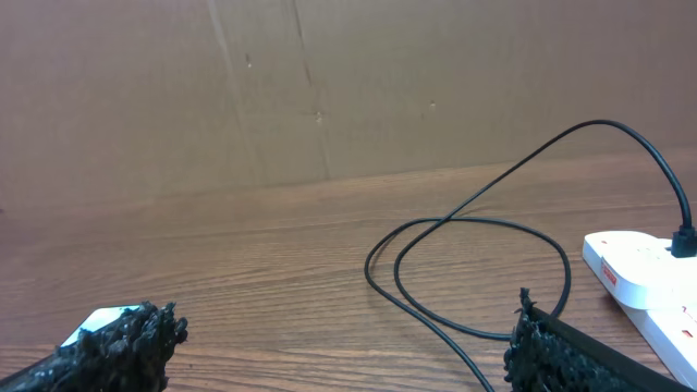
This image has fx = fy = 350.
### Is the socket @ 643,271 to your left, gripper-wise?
No

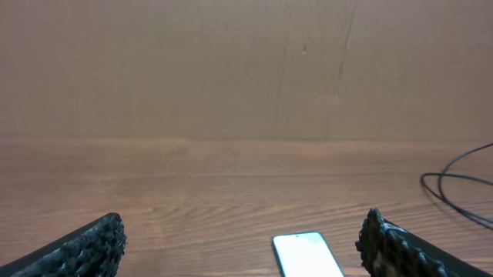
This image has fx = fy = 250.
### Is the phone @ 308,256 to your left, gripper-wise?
No

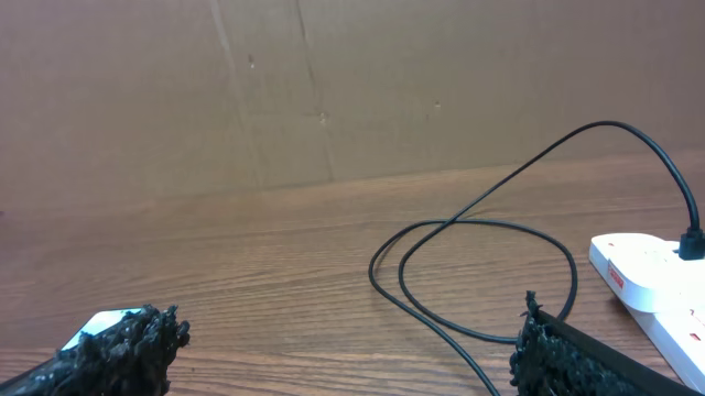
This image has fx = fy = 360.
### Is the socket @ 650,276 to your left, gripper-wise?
No

